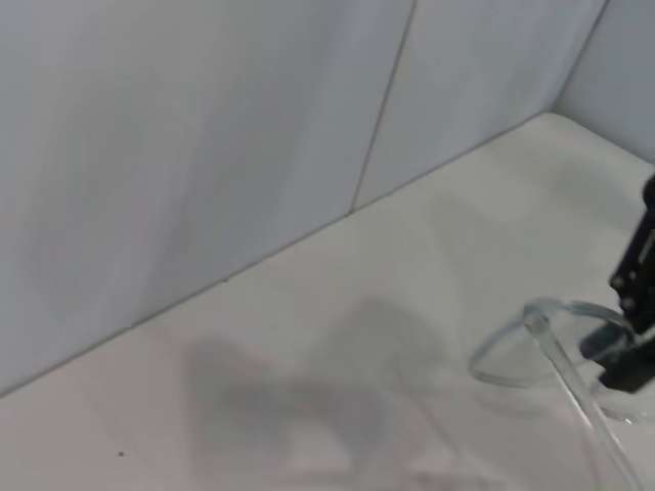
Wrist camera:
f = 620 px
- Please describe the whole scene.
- A pale, smooth surface meets upright whitish-grey panels along a diagonal line, with a corner visible towards the upper right. Soft grey shadows fall across the lower part of the surface, which also bears a small dark speck. A clear rod, a translucent loop and part of a black object occupy the lower right.
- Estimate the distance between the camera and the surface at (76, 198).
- Around 30.0cm.
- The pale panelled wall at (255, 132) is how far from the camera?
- Maybe 37.0cm.
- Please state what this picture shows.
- The picture shows a pale, mostly empty surface beside pale panels, with a clear rod, a translucent loop and a dark object towards the lower right.
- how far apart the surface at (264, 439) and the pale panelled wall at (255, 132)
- About 18.0cm apart.
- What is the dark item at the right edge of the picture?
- It is a black object, only partly in view, that appears to be part of a gripper.
